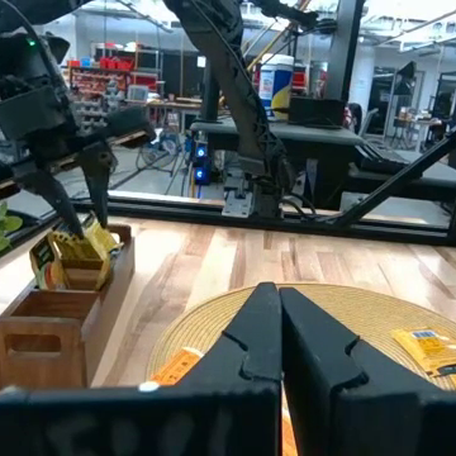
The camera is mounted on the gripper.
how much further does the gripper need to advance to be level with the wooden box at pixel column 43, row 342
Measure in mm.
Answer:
Around 175 millimetres.
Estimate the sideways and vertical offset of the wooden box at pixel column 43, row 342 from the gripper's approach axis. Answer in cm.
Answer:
Left 17.0 centimetres, down 13.6 centimetres.
